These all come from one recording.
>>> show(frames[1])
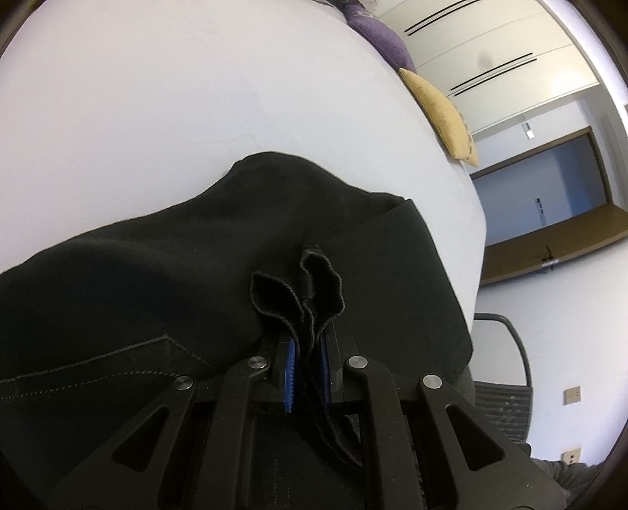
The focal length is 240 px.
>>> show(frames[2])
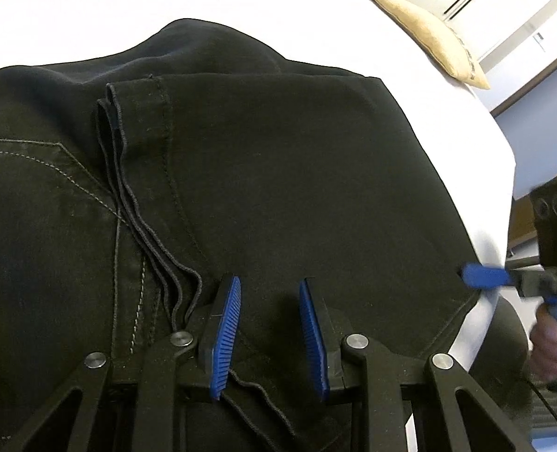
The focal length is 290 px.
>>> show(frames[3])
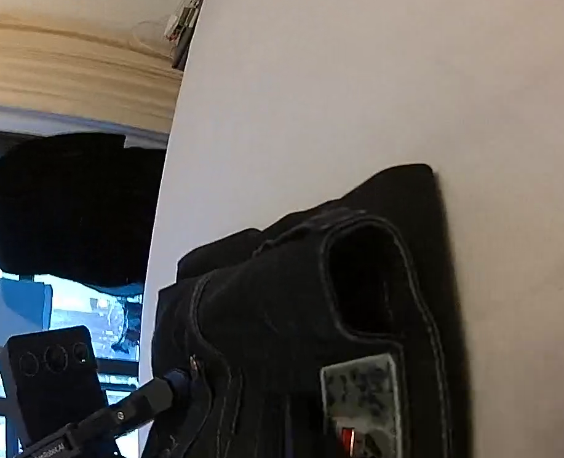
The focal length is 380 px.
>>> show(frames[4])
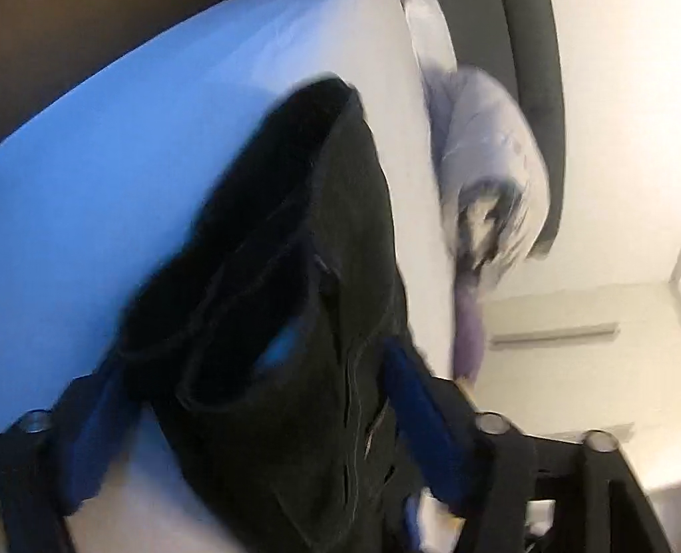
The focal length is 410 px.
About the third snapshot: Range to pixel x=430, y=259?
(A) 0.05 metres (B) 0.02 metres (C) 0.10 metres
(C)
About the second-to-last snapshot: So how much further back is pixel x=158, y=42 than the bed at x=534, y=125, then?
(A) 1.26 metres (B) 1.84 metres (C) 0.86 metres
(B)
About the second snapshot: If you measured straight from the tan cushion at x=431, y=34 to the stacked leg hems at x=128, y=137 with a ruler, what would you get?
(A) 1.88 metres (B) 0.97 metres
(B)
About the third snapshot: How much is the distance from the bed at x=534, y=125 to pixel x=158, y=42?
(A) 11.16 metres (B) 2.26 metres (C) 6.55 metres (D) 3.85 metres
(B)
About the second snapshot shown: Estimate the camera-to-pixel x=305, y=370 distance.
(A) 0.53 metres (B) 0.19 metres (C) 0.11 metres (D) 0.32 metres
(C)
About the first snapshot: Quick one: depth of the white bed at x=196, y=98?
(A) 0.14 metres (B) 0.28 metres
(A)
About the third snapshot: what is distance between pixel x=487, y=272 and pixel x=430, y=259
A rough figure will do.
0.02 metres
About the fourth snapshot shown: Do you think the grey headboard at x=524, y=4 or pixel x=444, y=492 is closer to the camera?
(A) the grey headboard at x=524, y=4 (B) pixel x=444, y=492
(B)
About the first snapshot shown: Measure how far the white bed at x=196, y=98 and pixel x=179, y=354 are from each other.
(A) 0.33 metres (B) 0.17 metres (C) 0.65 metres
(B)
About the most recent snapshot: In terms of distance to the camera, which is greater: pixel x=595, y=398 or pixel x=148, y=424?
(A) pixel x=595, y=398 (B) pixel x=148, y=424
(A)
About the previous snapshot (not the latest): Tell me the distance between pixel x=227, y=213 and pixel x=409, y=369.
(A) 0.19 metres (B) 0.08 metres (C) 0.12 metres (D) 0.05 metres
(A)
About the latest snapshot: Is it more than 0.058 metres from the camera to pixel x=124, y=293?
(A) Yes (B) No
(A)
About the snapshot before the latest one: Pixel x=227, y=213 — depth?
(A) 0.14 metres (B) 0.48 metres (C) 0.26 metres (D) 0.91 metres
(C)
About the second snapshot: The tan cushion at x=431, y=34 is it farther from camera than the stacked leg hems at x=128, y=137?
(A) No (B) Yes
(B)
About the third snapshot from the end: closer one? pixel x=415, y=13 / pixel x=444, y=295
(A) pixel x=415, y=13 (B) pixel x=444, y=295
(B)
